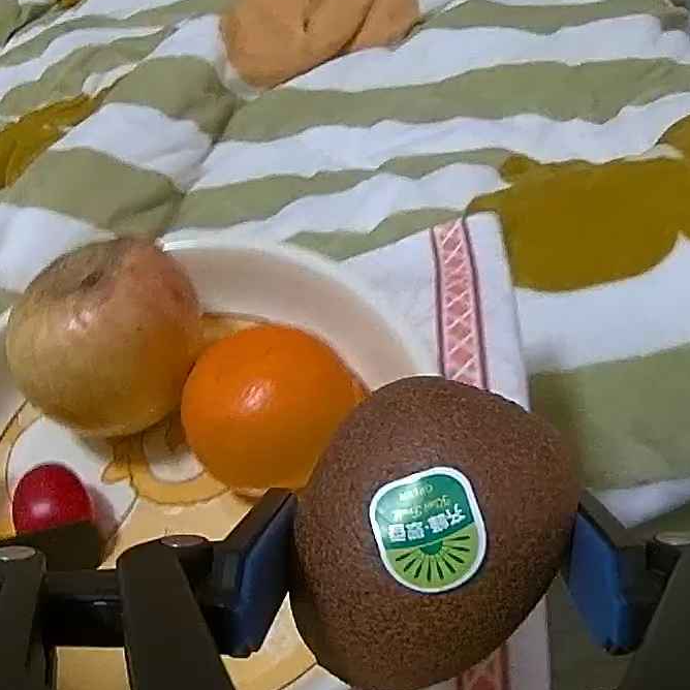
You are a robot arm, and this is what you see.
If every pixel's x is replaced by image width minus x, does the brown kiwi @ 398,612 then sit to the left or right of the cherry tomato @ 48,499?

Left

Is it accurate to tell a viewer of this photo that the brown kiwi @ 398,612 sits on the left side of the large yellowish apple @ 104,336?

No

Trimming the image from the bottom edge upward, which of the large yellowish apple @ 104,336 or the brown kiwi @ 398,612 stays visible longer?

The large yellowish apple

A slot cut to match the width of the cherry tomato @ 48,499 is used for the brown kiwi @ 398,612. Is the slot too narrow or too wide for it?

Too narrow

Sweeping a ruler's edge bottom-to-top across the picture, which object does it meet first, the brown kiwi @ 398,612 or the large yellowish apple @ 104,336?

The brown kiwi

By the rule that equal-sized things look smaller with distance, which of two equal-sized objects at these positions would seem smallest, the cherry tomato @ 48,499 or the brown kiwi @ 398,612?

The cherry tomato

